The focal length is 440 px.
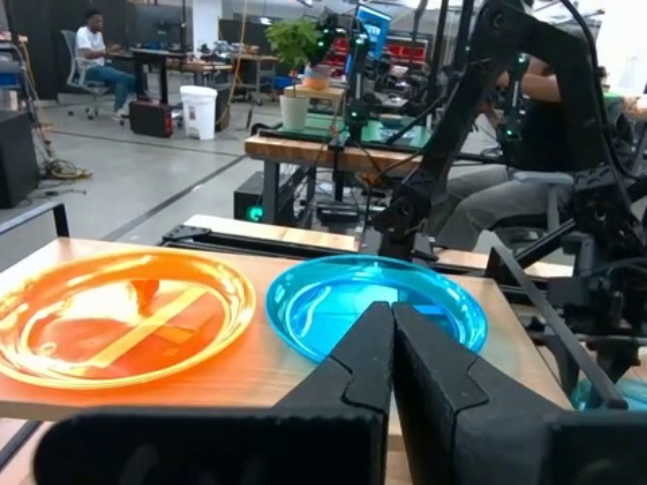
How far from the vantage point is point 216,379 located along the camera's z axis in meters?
0.26

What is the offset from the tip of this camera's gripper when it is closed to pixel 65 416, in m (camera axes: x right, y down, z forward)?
(-0.150, 0.070, 0.123)

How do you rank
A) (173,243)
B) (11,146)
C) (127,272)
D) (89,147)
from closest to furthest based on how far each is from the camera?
1. (127,272)
2. (173,243)
3. (11,146)
4. (89,147)

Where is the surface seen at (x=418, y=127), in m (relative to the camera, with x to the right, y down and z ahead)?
(0.422, -0.509, 1.905)

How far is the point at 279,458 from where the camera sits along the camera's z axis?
0.03m

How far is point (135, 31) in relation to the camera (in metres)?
5.07

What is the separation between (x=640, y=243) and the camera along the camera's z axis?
47.3cm

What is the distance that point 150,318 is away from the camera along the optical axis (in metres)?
0.31

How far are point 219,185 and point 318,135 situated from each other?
2314 mm

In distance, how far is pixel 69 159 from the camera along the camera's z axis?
420.9cm

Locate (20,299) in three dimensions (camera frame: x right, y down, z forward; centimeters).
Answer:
(-19.6, 3.7, 29.6)

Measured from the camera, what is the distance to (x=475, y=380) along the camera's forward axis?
6.4 centimetres

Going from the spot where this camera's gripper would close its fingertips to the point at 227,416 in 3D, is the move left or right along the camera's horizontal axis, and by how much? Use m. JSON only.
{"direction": "left", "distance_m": 0.025}

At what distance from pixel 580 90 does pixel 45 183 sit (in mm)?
3991

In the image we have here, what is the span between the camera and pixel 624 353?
17.74 inches

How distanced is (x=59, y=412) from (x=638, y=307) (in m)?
0.57

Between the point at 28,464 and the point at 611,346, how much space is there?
56.1cm

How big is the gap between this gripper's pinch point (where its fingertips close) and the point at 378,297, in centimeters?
25.3

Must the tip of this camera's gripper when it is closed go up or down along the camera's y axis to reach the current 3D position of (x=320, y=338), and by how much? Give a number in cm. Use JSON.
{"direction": "down", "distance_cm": 4.6}

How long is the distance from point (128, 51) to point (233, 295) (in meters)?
5.66

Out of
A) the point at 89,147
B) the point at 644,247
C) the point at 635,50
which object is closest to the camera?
the point at 644,247

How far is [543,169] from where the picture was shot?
182.3 cm

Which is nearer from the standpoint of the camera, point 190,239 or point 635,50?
point 190,239

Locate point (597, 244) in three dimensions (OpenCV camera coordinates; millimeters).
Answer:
(328, 2, 496)

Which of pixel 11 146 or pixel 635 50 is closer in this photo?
pixel 11 146

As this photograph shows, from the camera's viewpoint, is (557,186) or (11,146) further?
(11,146)

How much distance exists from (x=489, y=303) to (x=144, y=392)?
0.27 metres
